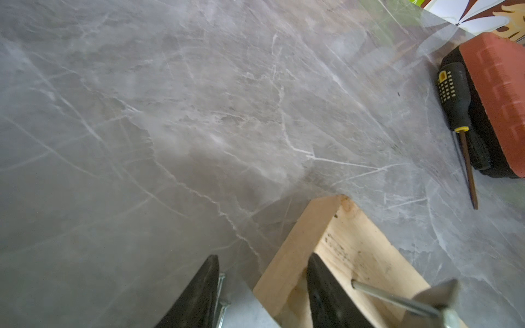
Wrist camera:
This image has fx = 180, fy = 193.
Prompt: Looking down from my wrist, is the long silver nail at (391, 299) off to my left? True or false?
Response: False.

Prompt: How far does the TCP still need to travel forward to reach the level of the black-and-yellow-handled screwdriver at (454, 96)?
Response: Approximately 20.2 cm.

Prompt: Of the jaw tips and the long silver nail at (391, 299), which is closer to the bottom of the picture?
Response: The long silver nail at (391, 299).

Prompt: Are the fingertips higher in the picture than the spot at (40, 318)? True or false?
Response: True.

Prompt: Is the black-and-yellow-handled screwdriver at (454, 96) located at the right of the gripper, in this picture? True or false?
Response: True.

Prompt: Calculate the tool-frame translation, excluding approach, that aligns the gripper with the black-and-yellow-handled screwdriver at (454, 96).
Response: Right by 26.7 cm, then up by 4.9 cm.

